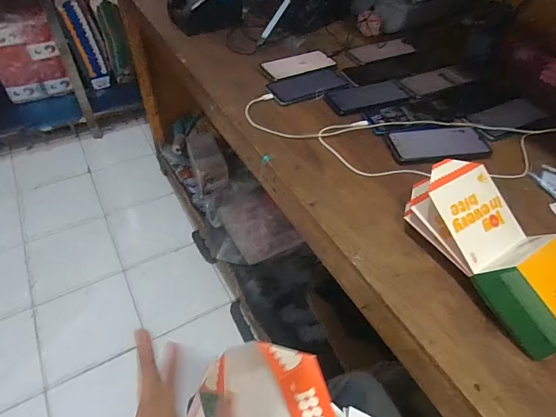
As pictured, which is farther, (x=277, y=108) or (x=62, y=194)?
(x=62, y=194)

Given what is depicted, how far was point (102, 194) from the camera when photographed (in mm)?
1641

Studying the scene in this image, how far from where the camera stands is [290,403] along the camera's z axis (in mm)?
290

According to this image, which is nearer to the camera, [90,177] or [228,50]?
[228,50]

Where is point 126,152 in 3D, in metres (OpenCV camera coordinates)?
(-0.774, -0.284, 1.822)

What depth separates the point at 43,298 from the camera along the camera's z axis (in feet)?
4.147

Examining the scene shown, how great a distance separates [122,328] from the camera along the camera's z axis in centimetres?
124.7

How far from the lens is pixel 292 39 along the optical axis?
870 millimetres

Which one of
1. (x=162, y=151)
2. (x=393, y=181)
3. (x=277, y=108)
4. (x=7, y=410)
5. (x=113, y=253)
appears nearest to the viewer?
(x=393, y=181)

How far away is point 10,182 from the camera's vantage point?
1622 millimetres

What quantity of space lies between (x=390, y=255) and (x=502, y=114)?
453 mm

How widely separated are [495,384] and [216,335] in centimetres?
97.3

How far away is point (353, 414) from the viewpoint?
461mm

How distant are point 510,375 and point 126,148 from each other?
1.831 meters

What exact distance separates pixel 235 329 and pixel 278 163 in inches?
32.54

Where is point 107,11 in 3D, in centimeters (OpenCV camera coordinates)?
(-79.1, -91.4, 165.6)

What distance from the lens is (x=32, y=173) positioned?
5.350 ft

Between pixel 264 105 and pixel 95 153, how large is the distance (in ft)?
4.506

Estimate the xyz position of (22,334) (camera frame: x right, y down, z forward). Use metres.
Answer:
(-0.859, 0.425, 1.201)

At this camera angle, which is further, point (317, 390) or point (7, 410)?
point (7, 410)

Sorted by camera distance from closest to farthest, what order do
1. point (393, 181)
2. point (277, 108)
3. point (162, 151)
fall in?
point (393, 181)
point (277, 108)
point (162, 151)

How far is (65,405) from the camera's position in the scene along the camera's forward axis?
1.039 metres

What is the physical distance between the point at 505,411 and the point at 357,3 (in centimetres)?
89.4
